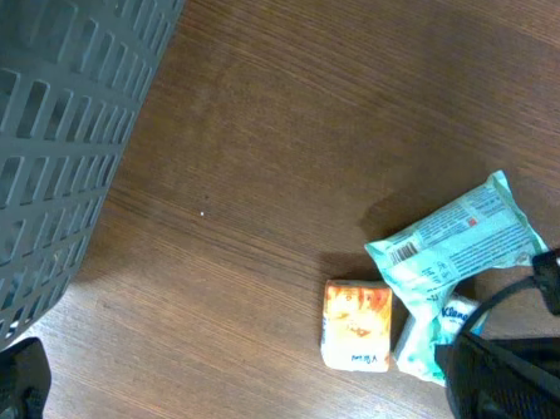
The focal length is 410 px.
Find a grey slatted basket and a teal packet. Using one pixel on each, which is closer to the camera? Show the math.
Grey slatted basket: at (1, 73), depth ~ 15.2 cm
Teal packet: at (475, 237), depth ~ 31.6 cm
Comparison: 15.2 < 31.6
Closer: grey slatted basket
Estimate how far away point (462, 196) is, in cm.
33.5
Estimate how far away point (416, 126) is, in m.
0.350
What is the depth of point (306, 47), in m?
0.351
